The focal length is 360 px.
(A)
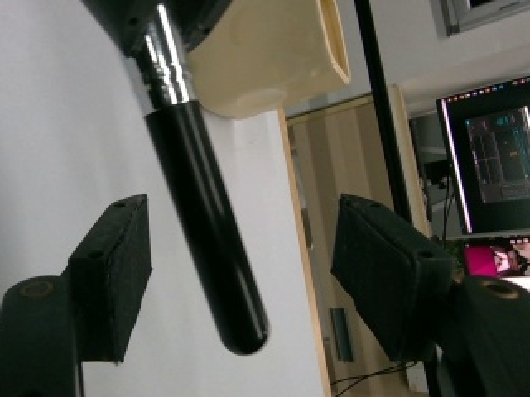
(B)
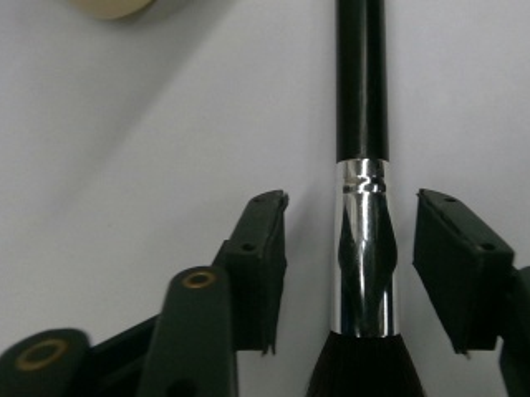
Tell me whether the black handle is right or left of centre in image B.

right

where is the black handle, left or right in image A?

left

